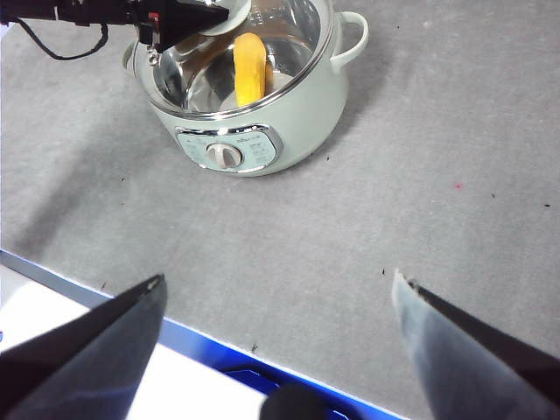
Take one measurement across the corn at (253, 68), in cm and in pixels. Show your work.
True size ≈ 4.4 cm
Edges: (234, 70), (267, 68)
Apparent size = sqrt((267 - 234)^2 + (70 - 68)^2) = 33 px
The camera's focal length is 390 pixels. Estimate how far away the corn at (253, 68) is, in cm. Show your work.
Distance from the camera = focal length * true size / apparent size = 390 * 4.4 / 33 = 52.0 cm
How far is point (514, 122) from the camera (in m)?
0.47
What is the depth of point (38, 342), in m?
0.08
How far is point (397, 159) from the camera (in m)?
0.49
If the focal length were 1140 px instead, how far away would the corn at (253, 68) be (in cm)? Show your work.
Distance from the camera = focal length * true size / apparent size = 1140 * 4.4 / 33 = 152.0 cm
